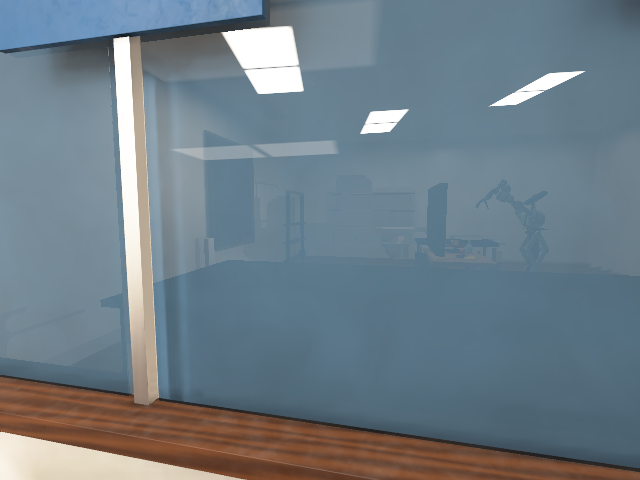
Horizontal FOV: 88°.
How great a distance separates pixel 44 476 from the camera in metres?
1.243

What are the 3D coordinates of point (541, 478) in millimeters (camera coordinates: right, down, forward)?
(468, 504, 698)

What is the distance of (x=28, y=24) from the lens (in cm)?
90.2

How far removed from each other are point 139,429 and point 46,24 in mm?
1104

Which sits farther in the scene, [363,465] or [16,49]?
[16,49]

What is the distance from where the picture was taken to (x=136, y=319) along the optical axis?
3.070 ft

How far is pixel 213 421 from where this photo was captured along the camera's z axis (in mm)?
883

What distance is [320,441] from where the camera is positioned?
808 mm

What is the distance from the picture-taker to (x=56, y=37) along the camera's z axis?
88.7 cm

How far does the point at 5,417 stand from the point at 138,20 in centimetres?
113.0

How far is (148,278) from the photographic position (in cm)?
94.2

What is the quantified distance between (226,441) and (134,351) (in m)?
0.377

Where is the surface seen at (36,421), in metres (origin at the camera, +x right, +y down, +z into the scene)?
(-0.768, 0.492, 0.895)

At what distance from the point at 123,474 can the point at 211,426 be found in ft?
1.974

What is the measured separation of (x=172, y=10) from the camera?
2.645ft

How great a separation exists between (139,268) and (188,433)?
45.1cm

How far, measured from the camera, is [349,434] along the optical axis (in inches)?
32.78

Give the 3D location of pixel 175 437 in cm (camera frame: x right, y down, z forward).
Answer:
(-35.9, 49.1, 82.1)

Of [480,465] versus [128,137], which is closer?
[480,465]

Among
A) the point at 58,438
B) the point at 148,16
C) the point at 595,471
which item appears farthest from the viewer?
the point at 58,438

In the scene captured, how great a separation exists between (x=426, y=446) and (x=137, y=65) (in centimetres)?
122.0

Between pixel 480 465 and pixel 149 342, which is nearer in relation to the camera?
pixel 480 465

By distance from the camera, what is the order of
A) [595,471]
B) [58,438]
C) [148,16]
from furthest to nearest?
[58,438] > [148,16] > [595,471]
